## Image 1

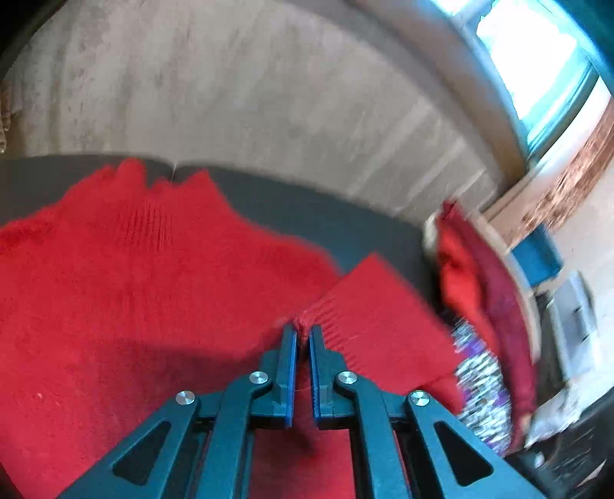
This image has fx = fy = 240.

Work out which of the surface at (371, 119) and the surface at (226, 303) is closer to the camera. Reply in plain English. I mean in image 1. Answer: That would be the surface at (226, 303).
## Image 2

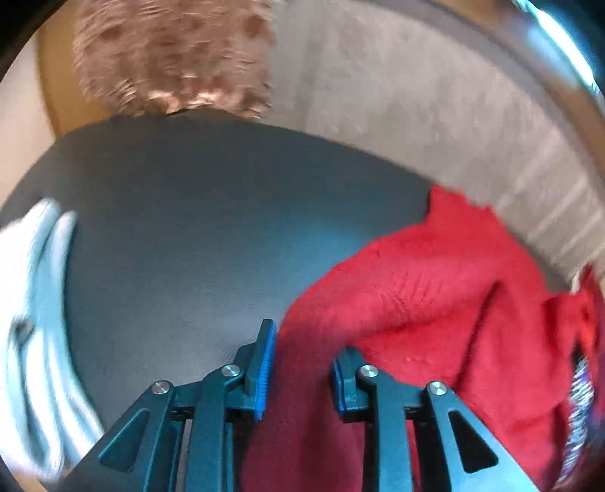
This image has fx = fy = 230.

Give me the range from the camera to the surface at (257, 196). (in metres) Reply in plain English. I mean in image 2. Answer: Somewhere near 0.183 meters.
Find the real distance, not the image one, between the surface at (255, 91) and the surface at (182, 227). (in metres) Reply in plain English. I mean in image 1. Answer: Close to 0.306 meters.
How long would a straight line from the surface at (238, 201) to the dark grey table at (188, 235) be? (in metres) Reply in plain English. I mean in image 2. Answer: Roughly 0.048 meters.
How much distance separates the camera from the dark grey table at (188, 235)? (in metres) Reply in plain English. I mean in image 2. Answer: Somewhere near 0.154 meters.
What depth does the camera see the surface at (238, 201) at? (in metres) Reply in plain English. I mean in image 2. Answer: Looks like 0.177 meters.
